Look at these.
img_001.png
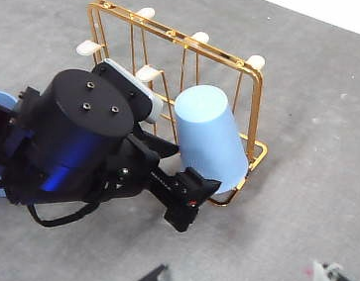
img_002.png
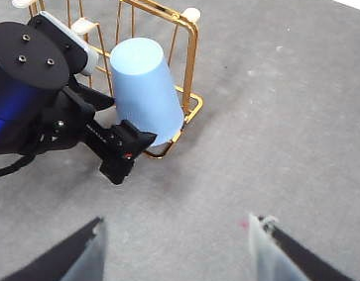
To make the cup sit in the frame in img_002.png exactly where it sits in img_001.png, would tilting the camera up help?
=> yes
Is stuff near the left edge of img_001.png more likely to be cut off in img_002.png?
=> yes
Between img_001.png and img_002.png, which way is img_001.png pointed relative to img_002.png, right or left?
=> left
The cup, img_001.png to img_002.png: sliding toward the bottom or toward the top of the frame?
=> toward the top
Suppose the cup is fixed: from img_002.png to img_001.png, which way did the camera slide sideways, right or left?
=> left
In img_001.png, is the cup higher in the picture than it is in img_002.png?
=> no
